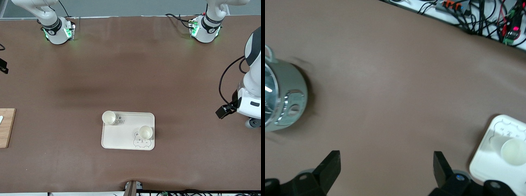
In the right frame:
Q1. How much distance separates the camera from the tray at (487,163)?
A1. 506 mm

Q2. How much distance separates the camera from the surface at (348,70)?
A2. 556 mm

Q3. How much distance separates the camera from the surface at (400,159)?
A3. 542 mm

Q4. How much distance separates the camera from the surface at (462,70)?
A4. 516 mm

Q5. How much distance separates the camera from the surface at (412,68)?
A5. 532 mm

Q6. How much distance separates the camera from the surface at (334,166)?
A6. 137 mm

